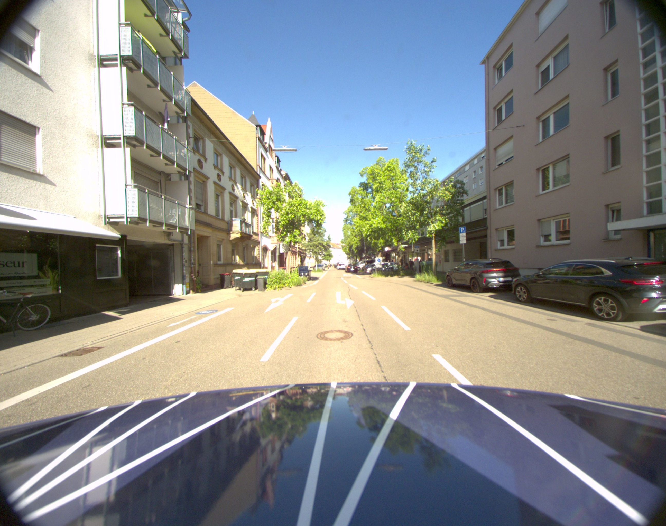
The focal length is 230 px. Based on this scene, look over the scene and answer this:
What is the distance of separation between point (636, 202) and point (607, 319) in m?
6.25

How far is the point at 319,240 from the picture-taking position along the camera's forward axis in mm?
40080

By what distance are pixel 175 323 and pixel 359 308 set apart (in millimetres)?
6099

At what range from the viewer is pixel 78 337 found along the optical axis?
237 inches

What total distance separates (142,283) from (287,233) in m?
8.94

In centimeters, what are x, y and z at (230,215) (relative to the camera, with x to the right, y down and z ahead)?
(-823, -394, 1859)

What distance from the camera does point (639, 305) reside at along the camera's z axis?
17.1 feet

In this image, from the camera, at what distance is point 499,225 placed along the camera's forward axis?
1559cm

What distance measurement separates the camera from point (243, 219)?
716 inches

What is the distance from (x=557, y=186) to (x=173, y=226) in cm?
1822

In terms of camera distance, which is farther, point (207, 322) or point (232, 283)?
point (232, 283)

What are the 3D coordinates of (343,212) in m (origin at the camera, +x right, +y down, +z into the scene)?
(2.63, -14.75, 64.56)

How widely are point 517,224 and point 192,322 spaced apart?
17.5 meters

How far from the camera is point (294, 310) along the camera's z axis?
28.1 feet

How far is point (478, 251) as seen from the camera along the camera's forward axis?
25.7 meters

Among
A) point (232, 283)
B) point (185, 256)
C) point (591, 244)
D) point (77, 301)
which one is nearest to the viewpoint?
point (77, 301)

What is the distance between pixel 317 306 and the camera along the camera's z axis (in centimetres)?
921

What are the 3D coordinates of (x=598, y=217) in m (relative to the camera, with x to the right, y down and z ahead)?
(11.00, -1.98, 9.73)

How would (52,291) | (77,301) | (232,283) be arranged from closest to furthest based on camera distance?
(52,291) → (77,301) → (232,283)

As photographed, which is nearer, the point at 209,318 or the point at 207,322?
the point at 207,322

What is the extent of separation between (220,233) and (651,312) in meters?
19.1

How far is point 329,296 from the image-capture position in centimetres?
1191
